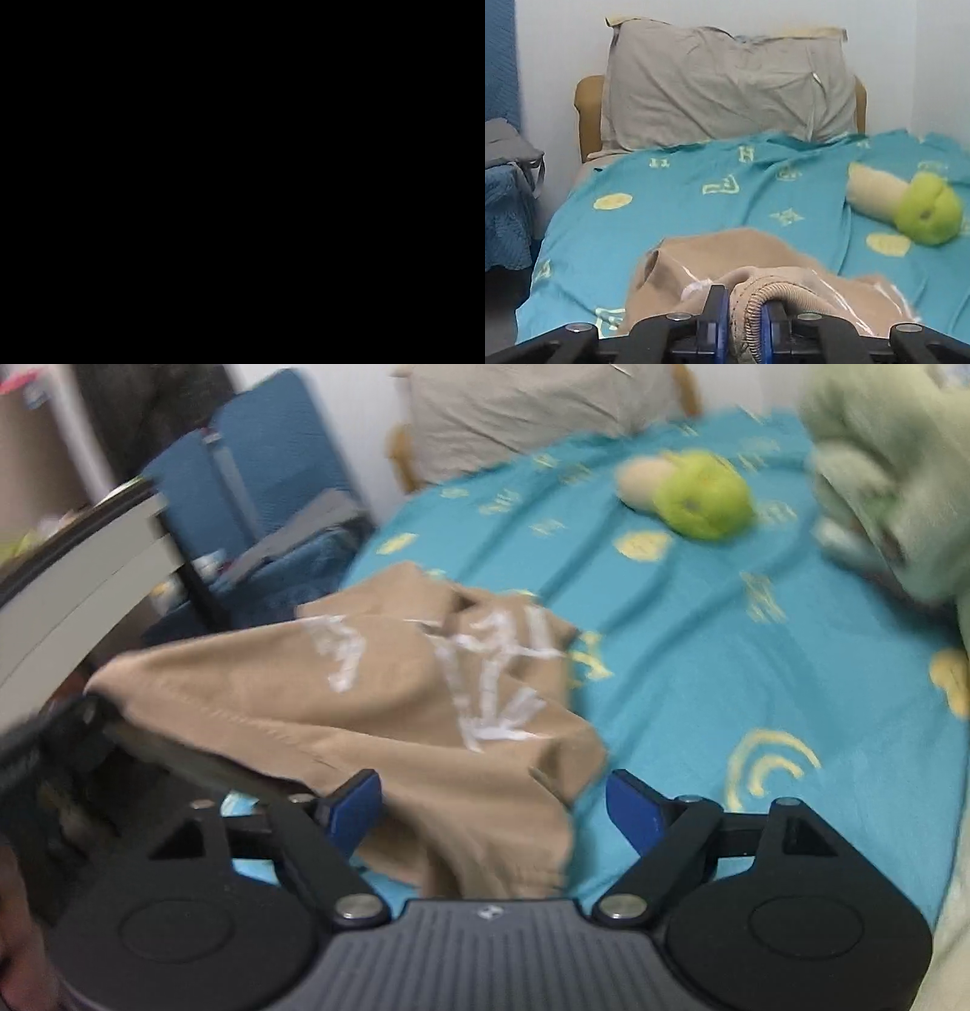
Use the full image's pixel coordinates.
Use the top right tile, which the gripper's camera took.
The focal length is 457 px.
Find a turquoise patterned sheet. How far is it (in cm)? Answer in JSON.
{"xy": [739, 189], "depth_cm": 80.9}
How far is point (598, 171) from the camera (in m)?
0.905
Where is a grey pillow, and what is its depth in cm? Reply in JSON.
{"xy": [727, 84], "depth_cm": 111.8}
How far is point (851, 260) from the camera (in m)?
0.578
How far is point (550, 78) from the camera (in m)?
1.227
